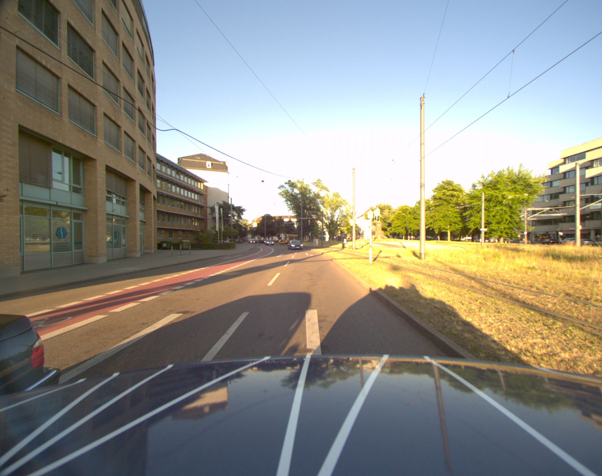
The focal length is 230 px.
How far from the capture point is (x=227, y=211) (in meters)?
55.6

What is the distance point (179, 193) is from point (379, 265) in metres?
47.1

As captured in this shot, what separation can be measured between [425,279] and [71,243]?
1958 cm

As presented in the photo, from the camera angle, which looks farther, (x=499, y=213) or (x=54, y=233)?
(x=499, y=213)

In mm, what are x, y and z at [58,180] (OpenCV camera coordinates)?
(-15486, -3688, 15337)

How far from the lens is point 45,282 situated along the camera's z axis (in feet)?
32.5

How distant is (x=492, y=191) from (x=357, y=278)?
51644 millimetres

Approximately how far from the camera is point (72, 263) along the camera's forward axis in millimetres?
14311

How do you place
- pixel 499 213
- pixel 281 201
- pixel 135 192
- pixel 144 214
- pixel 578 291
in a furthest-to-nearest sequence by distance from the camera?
pixel 281 201, pixel 499 213, pixel 144 214, pixel 135 192, pixel 578 291

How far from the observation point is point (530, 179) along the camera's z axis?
139ft

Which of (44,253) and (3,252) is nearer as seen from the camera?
(3,252)

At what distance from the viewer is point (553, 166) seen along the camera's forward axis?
68.3 metres

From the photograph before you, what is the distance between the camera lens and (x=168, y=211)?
1659 inches

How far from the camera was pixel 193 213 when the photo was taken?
177 ft

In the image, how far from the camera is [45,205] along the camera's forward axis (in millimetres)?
12424

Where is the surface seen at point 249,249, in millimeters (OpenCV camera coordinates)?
(-8444, 2000, 38441)

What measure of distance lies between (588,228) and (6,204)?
88666 mm

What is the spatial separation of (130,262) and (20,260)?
6391 mm

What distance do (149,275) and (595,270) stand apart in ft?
70.2

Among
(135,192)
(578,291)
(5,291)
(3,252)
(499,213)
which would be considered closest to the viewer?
(578,291)

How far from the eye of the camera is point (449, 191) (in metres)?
55.6

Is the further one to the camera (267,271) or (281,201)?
(281,201)

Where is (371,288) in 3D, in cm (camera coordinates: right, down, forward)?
(220, 155, 700)
